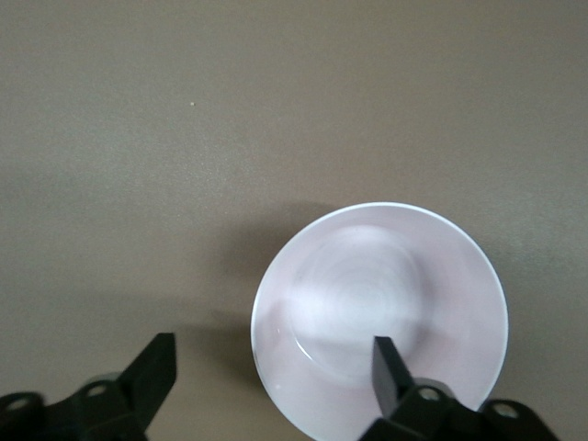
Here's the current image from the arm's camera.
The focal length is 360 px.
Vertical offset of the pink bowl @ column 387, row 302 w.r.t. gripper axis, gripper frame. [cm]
1.4 centimetres up.
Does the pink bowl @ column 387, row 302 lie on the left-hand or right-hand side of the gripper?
I'd say right.
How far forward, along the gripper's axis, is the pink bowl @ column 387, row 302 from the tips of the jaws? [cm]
Roughly 4.1 centimetres ahead of the tips.
